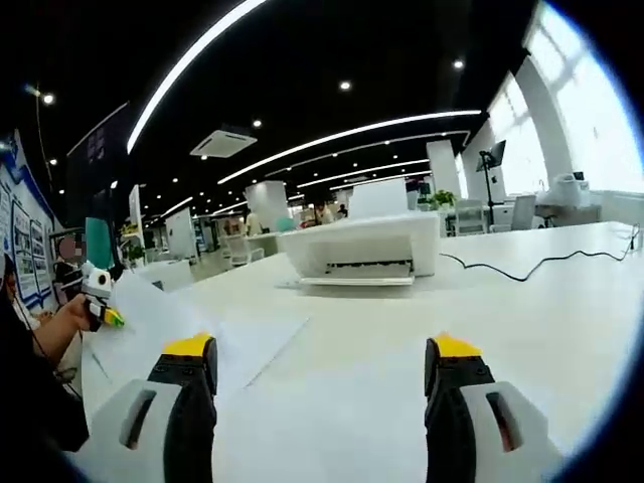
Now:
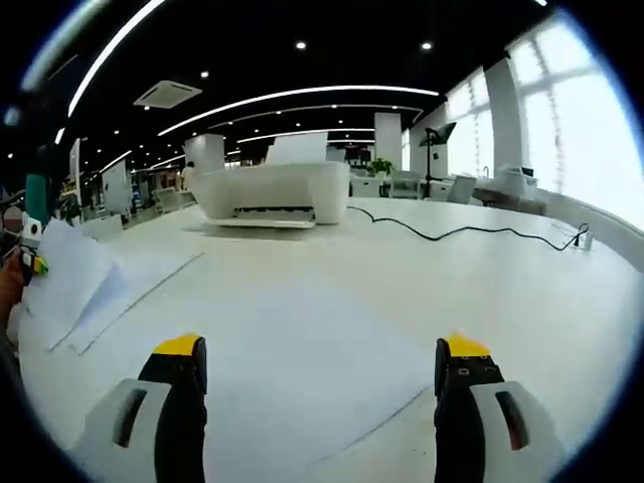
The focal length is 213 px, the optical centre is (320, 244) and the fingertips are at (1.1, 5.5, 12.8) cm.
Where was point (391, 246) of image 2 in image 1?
[490, 294]
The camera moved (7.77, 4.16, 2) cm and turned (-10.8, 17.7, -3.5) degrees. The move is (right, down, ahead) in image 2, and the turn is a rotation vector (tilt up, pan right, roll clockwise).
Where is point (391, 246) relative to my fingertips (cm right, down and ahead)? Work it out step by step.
Same point in image 1: (490, 294)
Lens distortion: too large to triangulate
Estimated depth ≈ 35.6 cm
Right of the camera ≈ 12.4 cm
Down from the camera ≈ 0.2 cm
From the fingertips = (right, down, depth) - fingertips = (12.4, 0.2, 35.6) - (1.1, 5.5, 12.8) = (11.3, -5.3, 22.8) cm
Would closing now pinch that exact spot? no
